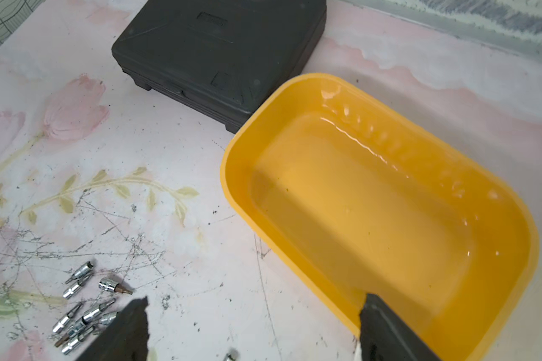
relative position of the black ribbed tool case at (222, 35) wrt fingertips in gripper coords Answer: left by 1.5 inches, up by 1.9 inches and forward by 11.8 inches
